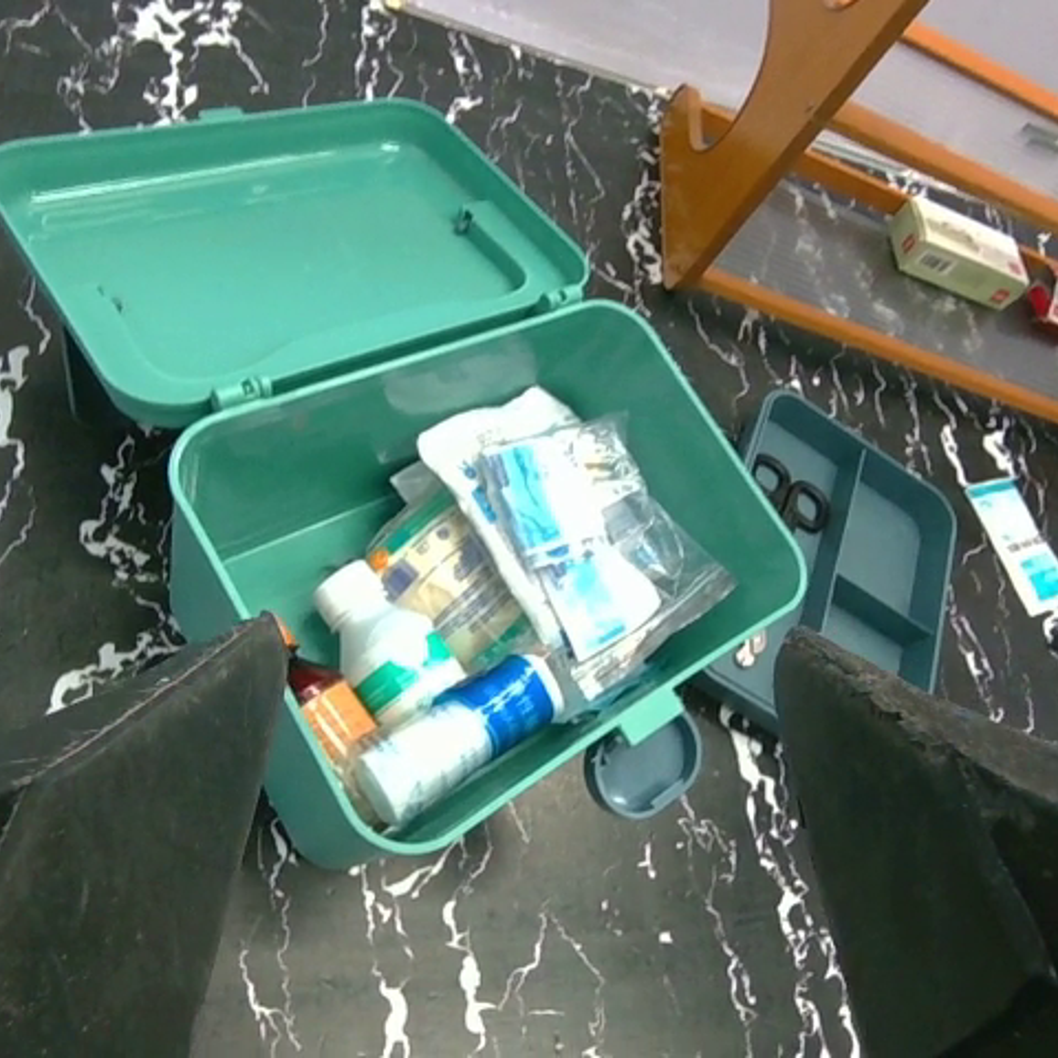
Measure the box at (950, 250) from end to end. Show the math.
True size ~ 12.4 cm
Edge pixels: (888, 223), (1025, 284)
Apparent size = sqrt((1025 - 888)**2 + (284 - 223)**2) = 150 px
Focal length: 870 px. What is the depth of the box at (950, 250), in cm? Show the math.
Depth = focal length * true size / apparent size = 870 * 12.4 / 150 = 71.9 cm
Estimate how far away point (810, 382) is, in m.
0.606
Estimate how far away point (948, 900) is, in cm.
8.5
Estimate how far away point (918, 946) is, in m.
0.092
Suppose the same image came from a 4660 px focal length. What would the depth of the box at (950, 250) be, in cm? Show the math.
Depth = focal length * true size / apparent size = 4660 * 12.4 / 150 = 385.2 cm
